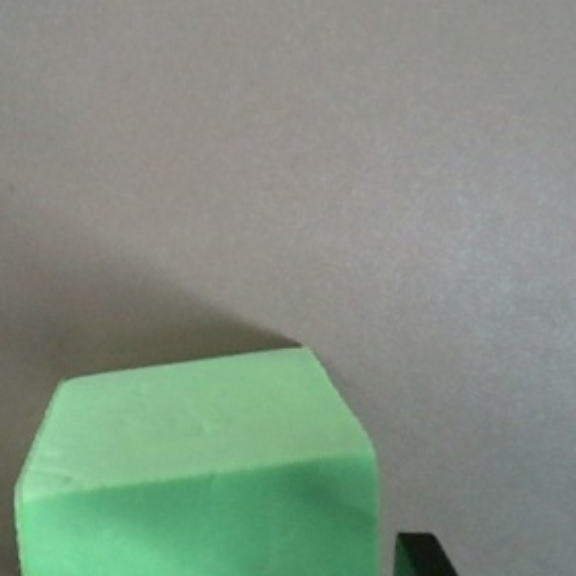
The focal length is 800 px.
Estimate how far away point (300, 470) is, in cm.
12.2
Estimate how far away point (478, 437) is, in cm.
19.0
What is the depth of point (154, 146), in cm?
17.3
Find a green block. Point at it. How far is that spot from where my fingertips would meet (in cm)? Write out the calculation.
Where the fingertips would meet: pixel (161, 571), depth ≈ 16.4 cm
Green block: pixel (197, 497), depth ≈ 12.2 cm
Ahead = object depth - fingertip depth = 12.2 - 16.4 = -4.2 cm
Right of the fingertips ≈ 0.8 cm
Down from the fingertips ≈ -2.8 cm
Distance = sqrt(ahead^2 + right^2 + down^2) = sqrt((-4.2)^2 + 0.8^2 + (-2.8)^2) = 5.1 cm
